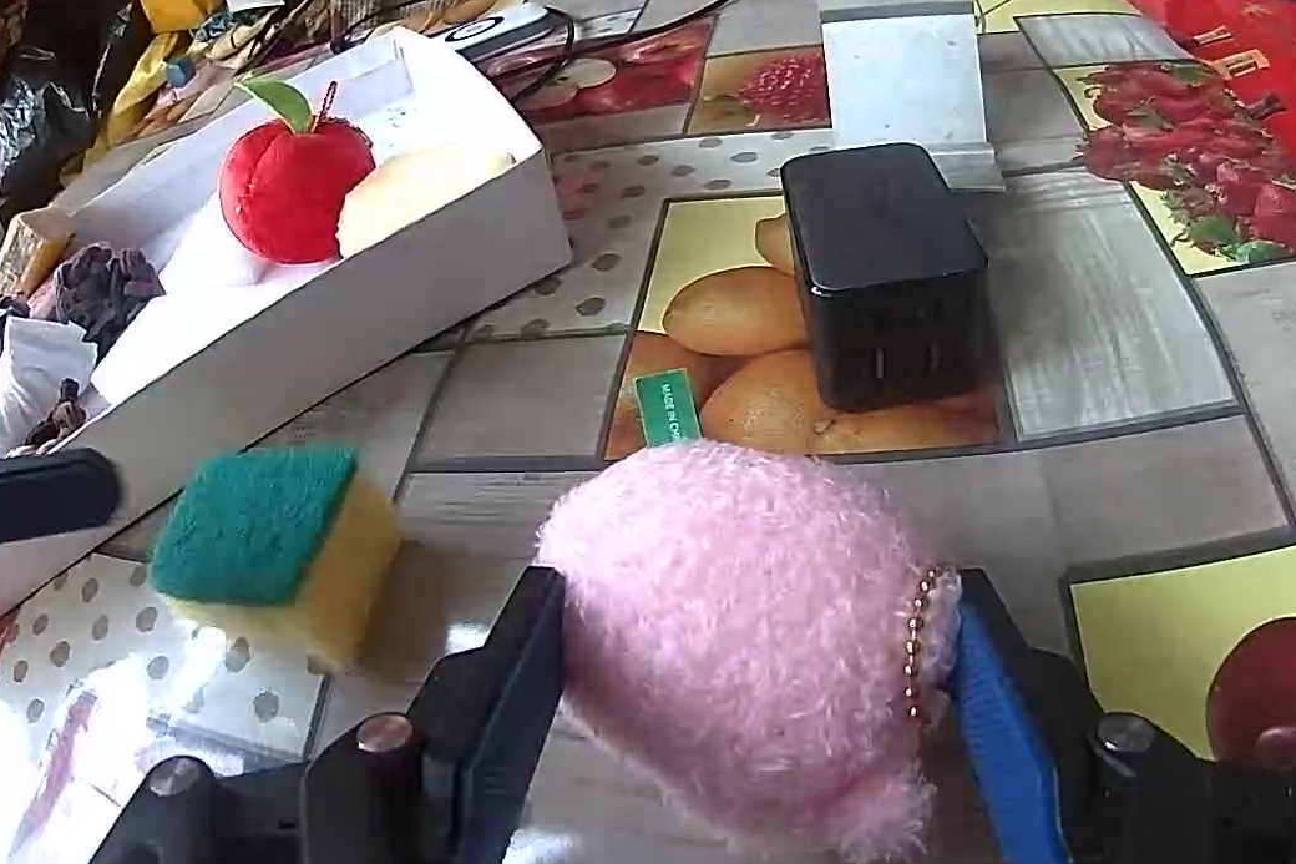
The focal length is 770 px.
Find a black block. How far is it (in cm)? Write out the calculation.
Pixel: (882, 277)
Endpoints: (799, 296), (986, 252)
Apparent size = sqrt((986 - 799)**2 + (296 - 252)**2) = 192 px
Actual size ~ 4.3 cm
Distance = focal length * actual size / apparent size = 770 * 4.3 / 192 = 17.2 cm
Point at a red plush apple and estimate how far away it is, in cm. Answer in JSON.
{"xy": [290, 190], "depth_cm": 23.3}
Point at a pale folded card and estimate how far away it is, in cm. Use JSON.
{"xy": [907, 52], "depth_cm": 25.0}
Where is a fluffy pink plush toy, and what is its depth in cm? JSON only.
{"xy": [752, 638], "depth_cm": 10.2}
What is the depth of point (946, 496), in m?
0.163
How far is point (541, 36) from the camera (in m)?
0.430
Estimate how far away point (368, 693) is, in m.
0.143
